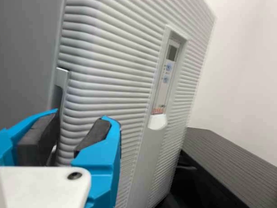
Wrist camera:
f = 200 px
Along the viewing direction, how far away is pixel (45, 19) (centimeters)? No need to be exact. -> ~20 centimeters
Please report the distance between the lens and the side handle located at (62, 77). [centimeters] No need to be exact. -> ~19 centimeters
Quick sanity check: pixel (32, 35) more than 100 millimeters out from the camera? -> yes
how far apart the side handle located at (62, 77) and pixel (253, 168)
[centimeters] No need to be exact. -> ~43 centimeters
